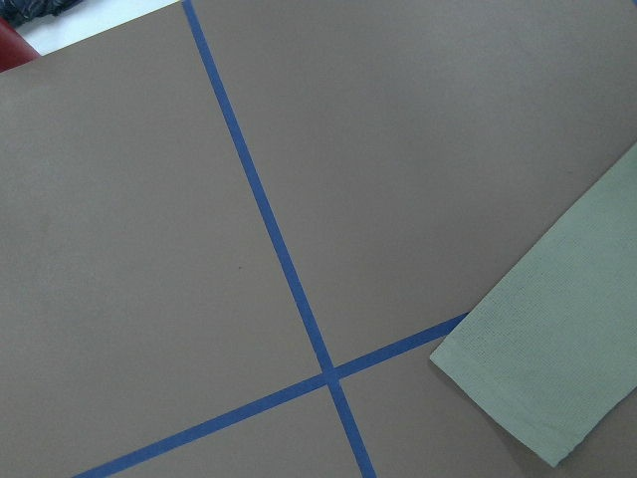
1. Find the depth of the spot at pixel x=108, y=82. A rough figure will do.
about 0.46 m
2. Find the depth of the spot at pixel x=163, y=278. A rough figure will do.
about 0.41 m
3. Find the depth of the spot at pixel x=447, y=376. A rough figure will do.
about 0.37 m
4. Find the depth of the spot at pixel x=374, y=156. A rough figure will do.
about 0.42 m
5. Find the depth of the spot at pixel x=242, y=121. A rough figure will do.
about 0.44 m
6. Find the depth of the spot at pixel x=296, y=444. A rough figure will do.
about 0.37 m
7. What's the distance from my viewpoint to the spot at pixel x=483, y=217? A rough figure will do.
about 0.40 m
